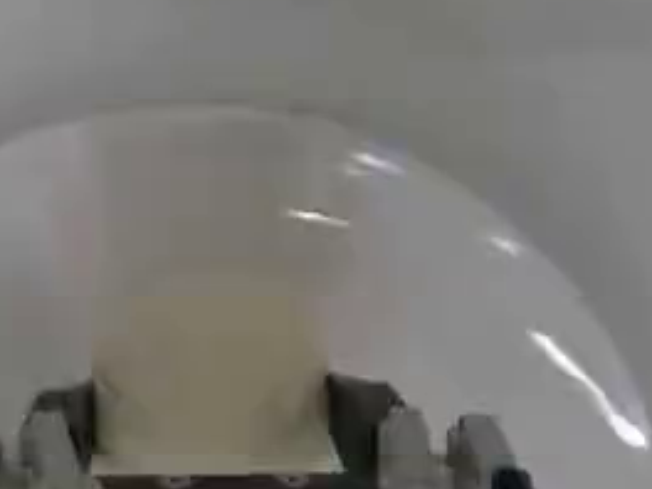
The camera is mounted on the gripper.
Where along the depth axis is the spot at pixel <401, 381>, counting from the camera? approximately 263 mm
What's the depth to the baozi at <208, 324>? approximately 191 mm
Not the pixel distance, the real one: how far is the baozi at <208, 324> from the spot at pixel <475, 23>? approximately 151 mm
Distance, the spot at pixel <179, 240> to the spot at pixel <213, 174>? approximately 22 mm
